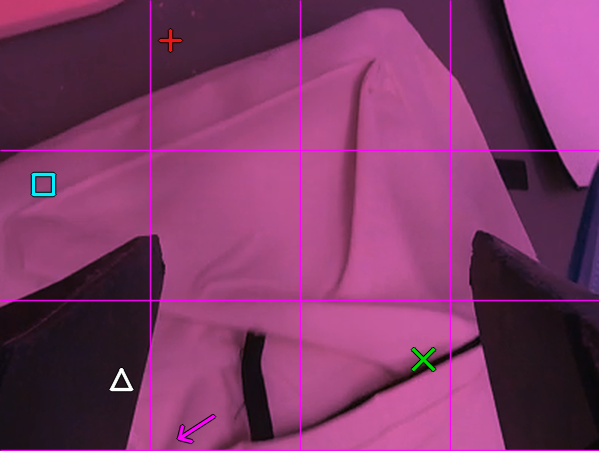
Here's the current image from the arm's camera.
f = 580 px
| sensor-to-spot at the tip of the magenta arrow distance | 26.5cm |
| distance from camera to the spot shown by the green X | 30.1cm |
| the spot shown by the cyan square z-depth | 26.3cm |
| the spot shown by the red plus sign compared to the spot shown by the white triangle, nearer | The spot shown by the white triangle |
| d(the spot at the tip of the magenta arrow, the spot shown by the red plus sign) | 24.0cm |
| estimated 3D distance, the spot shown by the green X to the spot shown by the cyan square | 20.2cm |
